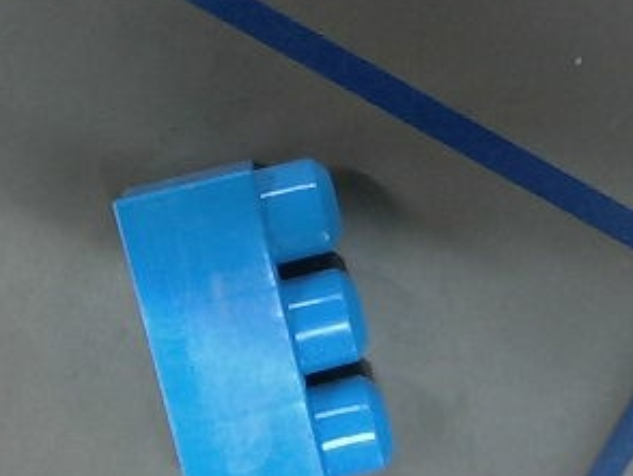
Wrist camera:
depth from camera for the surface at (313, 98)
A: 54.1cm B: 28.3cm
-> B
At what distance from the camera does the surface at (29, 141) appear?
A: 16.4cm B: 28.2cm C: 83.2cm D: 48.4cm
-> B
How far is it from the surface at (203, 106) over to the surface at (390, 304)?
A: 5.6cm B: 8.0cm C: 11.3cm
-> B
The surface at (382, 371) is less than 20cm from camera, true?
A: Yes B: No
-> B
